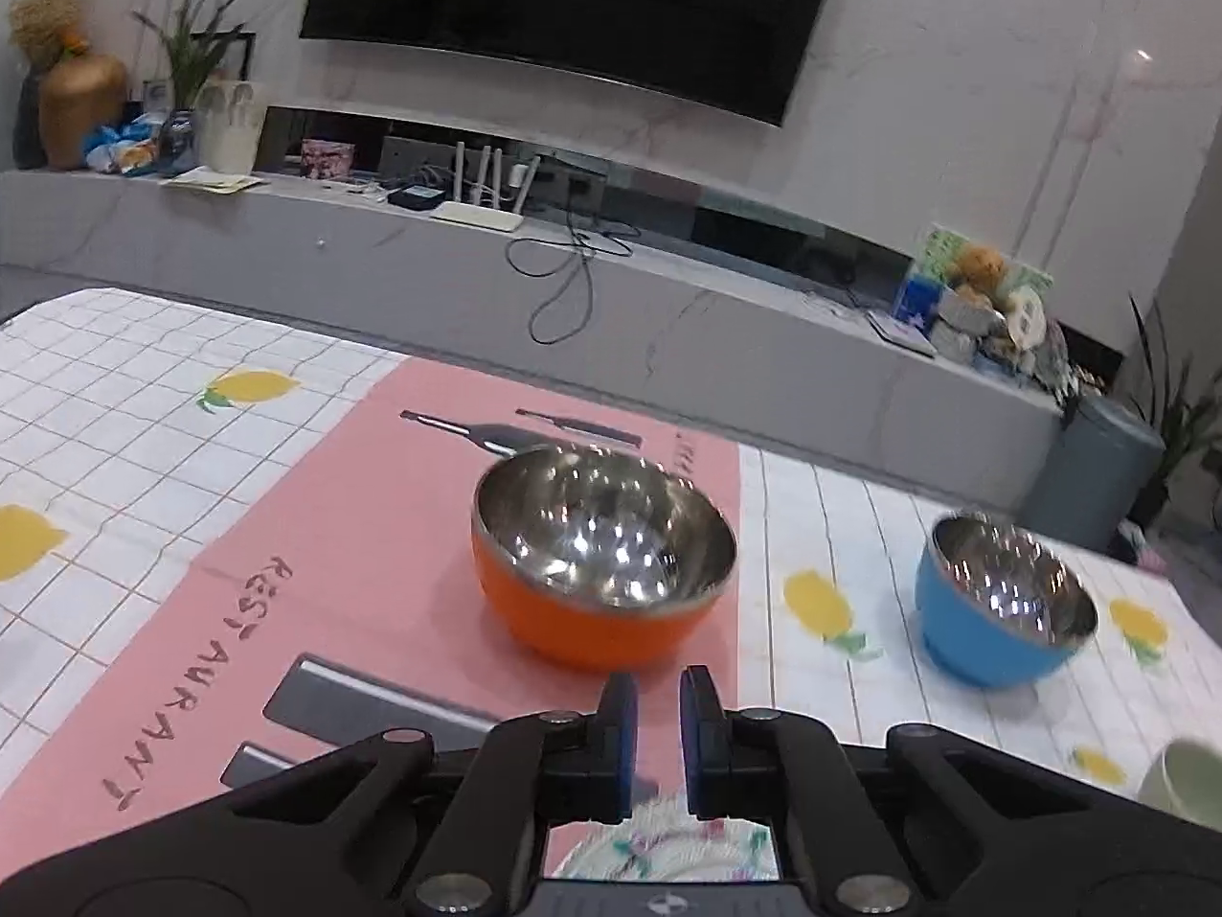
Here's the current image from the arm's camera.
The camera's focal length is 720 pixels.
pink placemat (x, y): (356, 545)
orange bowl pixel: (600, 545)
plate pixel: (663, 847)
